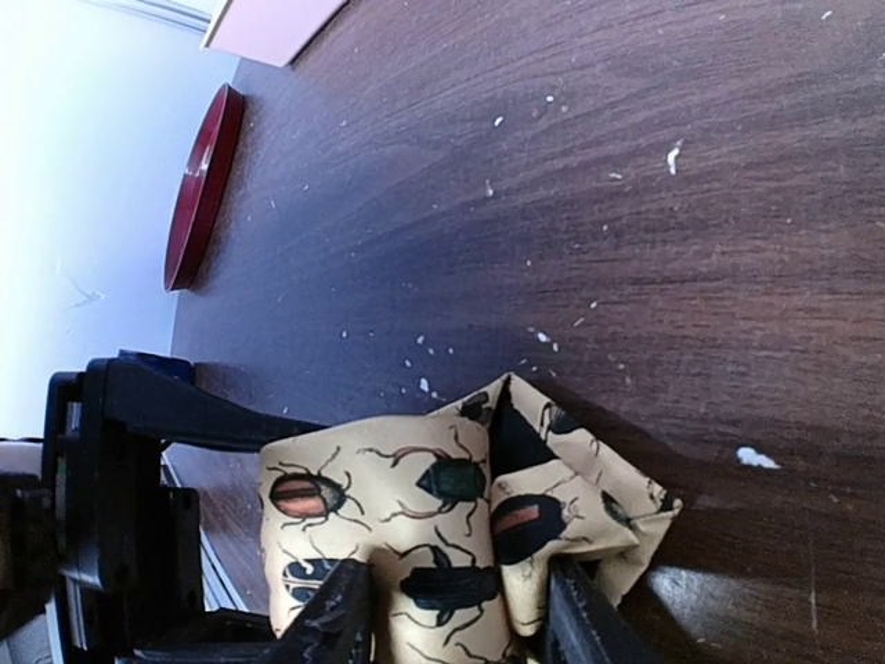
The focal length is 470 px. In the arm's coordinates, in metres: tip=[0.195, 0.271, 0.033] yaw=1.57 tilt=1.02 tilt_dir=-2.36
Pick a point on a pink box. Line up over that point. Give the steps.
Pink box: at (263, 31)
Where the gripper would land: (456, 581)
Error right in the image ≈ -0.201 m
Error up in the image ≈ 0.340 m
Image right, in the arm's axes = (cos(yaw), sin(yaw)) = (cos(1.57), sin(1.57)) = (0.001, 1.000)
Image up, in the arm's axes = (-sin(yaw), cos(yaw)) = (-1.000, 0.001)
Move = error right × image right + error up × image up = -0.201 × (0.001, 1.000) + 0.340 × (-1.000, 0.001) = (-0.340, -0.201) m
Target = tip + move = (0.195, 0.271) + (-0.340, -0.201) = (-0.145, 0.070) m
Distance to move = √((-0.340)² + (-0.201)²) = 0.395 m
Lined up before moving (within 0.02 m)? 0.395 ≥ 0.02, so no
